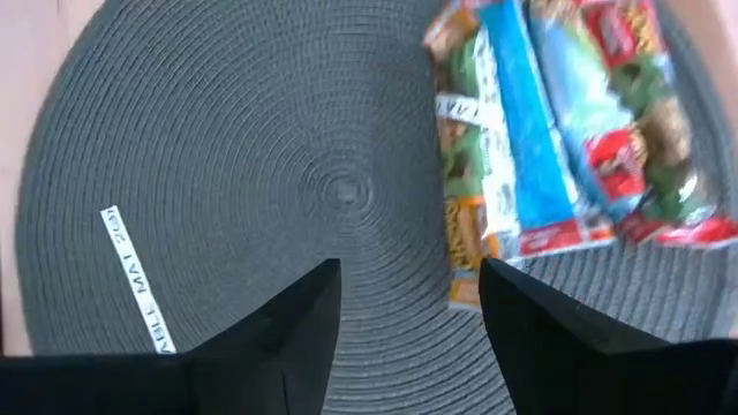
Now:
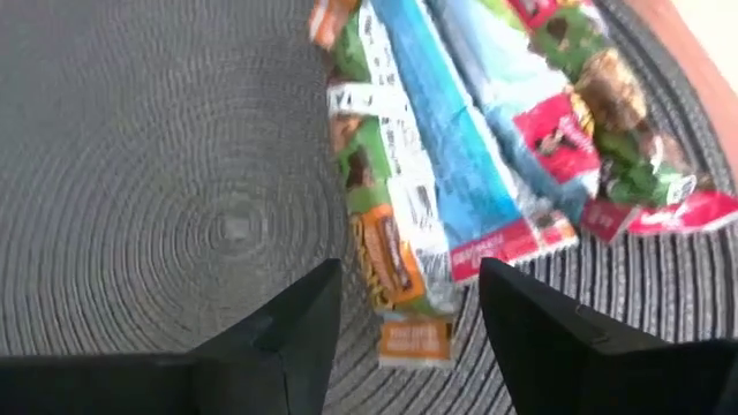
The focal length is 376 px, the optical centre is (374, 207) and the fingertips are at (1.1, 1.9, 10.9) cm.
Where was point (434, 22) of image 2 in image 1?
[534, 53]
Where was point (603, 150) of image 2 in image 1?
[648, 177]
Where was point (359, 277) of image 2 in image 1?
[442, 242]
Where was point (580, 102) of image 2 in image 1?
[639, 136]
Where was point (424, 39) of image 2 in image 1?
[524, 66]
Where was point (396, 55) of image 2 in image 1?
[500, 77]
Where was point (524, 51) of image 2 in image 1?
[602, 89]
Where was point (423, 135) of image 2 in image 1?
[512, 145]
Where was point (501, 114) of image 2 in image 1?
[574, 137]
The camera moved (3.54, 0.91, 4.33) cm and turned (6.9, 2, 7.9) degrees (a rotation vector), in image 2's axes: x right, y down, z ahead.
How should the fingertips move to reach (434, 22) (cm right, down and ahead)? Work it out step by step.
Same point in image 1: (534, 53)
Lens distortion: small
Without the rotation = (534, 53) rotated by (-6.9, -2, -7.9) degrees = (494, 87)
Disparity in y = 87 − 22 = 65 px
Pixels from centre = 87 − 207 = -120 px
Depth = (focal length × move down − pixels from centre × move ahead) ÷ disparity = (376 × 0.91 − (-120) × 4.33) ÷ 65 = (342.16 − (-519.6)) ÷ 65 = 861.76 ÷ 65 = 13.3 cm
Right of the camera = (x − centre x) × depth ÷ focal length = (434 − 374) × 13.3 ÷ 376 = 2.1 cm
Down from the camera = (y − centre y) × depth ÷ focal length = (22 − 207) × 13.3 ÷ 376 = -6.5 cm
Offset = (right, down, depth) − fingertips = (2.1, -6.5, 13.3) − (1.1, 1.9, 10.9) = (1.0, -8.4, 2.4) cm
Would the fingertips close on that exact spot? no
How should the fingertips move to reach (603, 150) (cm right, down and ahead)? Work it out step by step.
Same point in image 1: (648, 177)
Lens distortion: small
Without the rotation = (648, 177) rotated by (-6.9, -2, -7.9) degrees = (623, 187)
Disparity in y = 187 − 150 = 37 px
Pixels from centre = 187 − 207 = -20 px
Depth = (focal length × move down − pixels from centre × move ahead) ÷ disparity = (376 × 0.91 − (-20) × 4.33) ÷ 37 = (342.16 − (-86.6)) ÷ 37 = 428.76 ÷ 37 = 11.6 cm
Right of the camera = (x − centre x) × depth ÷ focal length = (603 − 374) × 11.6 ÷ 376 = 7.1 cm
Down from the camera = (y − centre y) × depth ÷ focal length = (150 − 207) × 11.6 ÷ 376 = -1.8 cm
Offset = (right, down, depth) − fingertips = (7.1, -1.8, 11.6) − (1.1, 1.9, 10.9) = (6.0, -3.7, 0.7) cm
Would the fingertips close on that exact spot? no
